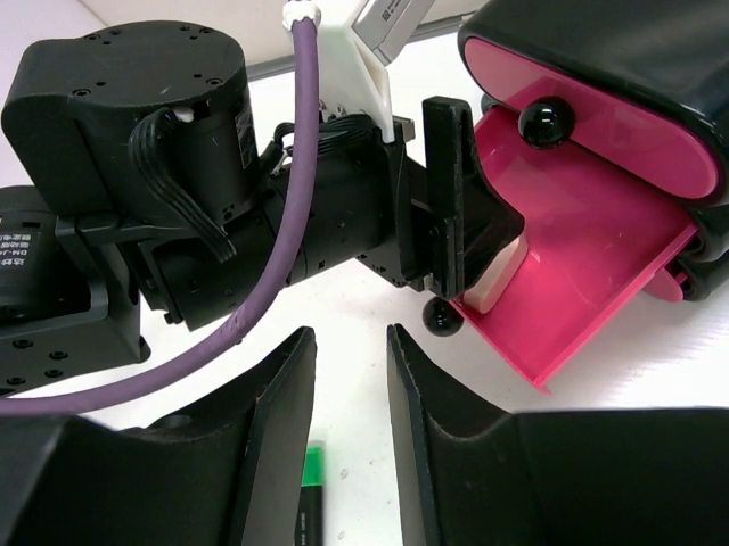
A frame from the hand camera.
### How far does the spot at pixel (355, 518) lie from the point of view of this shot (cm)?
I'd say 36 centimetres.

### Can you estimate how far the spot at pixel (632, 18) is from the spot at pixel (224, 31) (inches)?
It's about 27 inches.

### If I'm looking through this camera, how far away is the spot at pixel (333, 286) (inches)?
Depth: 19 inches.

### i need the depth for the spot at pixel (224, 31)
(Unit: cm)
74 centimetres.

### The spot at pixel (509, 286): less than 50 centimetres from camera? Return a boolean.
True

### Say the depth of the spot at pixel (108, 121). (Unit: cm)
Its depth is about 12 centimetres.

